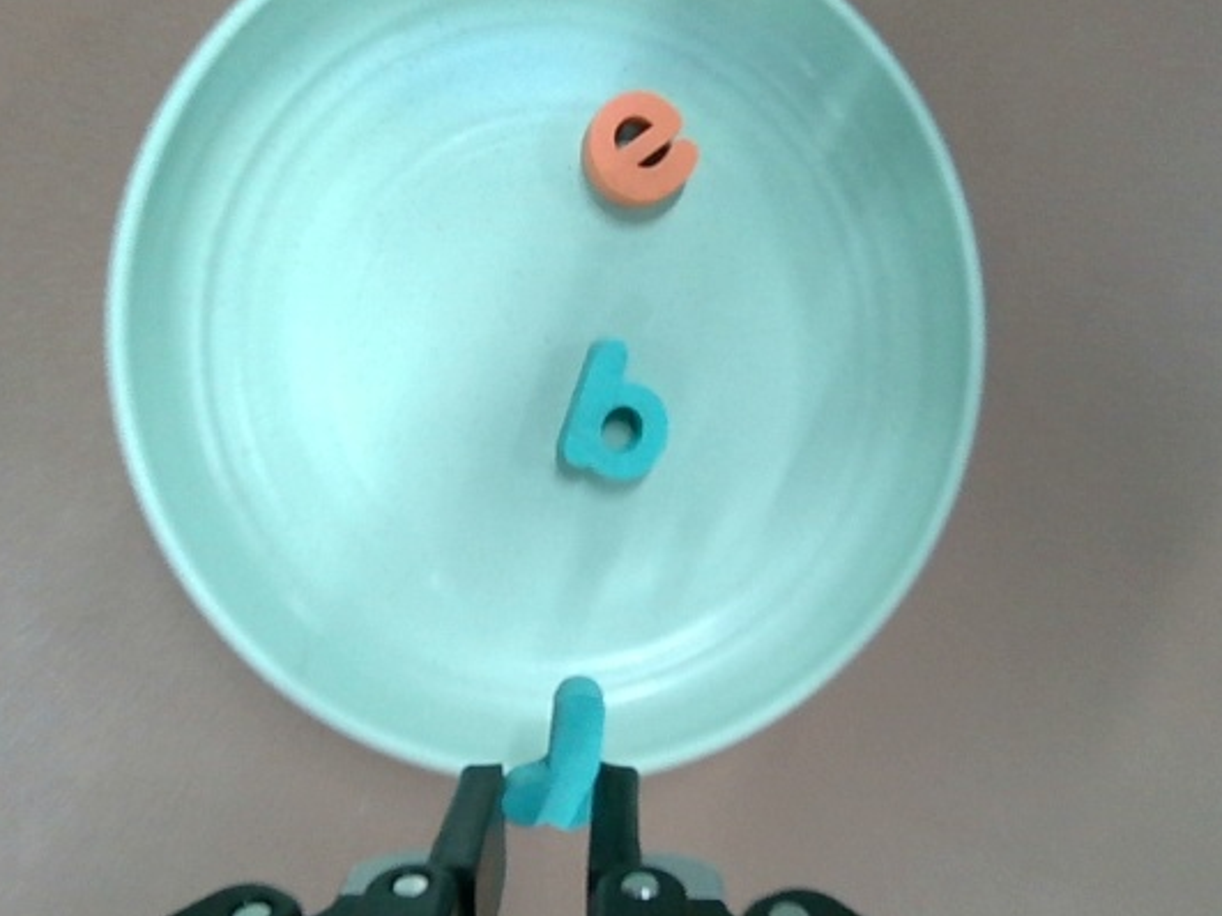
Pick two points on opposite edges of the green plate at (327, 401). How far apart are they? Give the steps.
Physical size ≈ 19.8 cm
Edge pixels: (109, 359), (981, 359)
Size in pixels = 981 - 109 = 872 px
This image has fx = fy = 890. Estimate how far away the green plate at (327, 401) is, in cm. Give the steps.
Distance = focal length * physical size / size in pixels = 890 * 19.8 / 872 = 20.2 cm
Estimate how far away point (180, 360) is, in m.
0.189
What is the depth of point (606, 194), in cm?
21.4
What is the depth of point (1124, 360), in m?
0.263
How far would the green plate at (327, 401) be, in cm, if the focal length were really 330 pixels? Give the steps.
Distance = focal length * physical size / size in pixels = 330 * 19.8 / 872 = 7.5 cm
